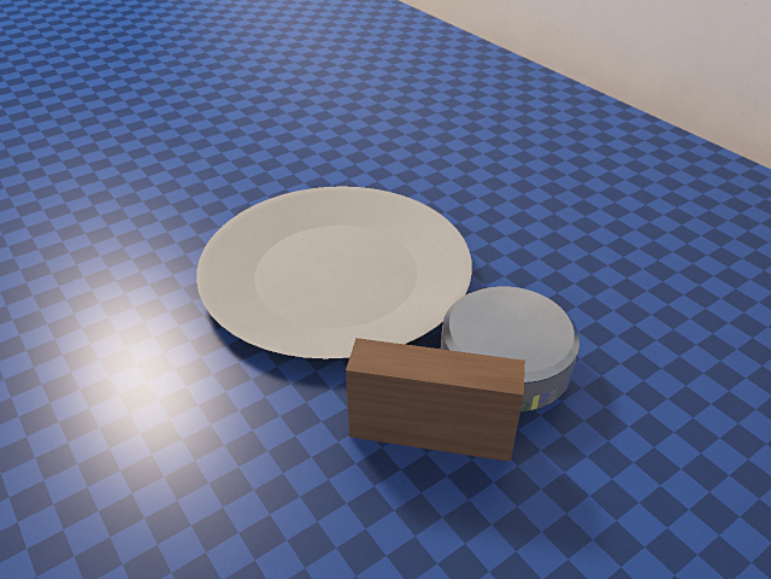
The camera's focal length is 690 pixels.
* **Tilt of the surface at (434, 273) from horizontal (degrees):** 17°
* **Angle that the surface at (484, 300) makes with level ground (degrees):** 0°
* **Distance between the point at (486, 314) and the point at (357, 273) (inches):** 5 inches
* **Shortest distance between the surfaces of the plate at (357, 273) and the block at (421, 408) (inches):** 1 inch
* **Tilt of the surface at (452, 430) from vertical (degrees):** 0°
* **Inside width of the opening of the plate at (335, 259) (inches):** 8 inches
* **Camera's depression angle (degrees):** 41°
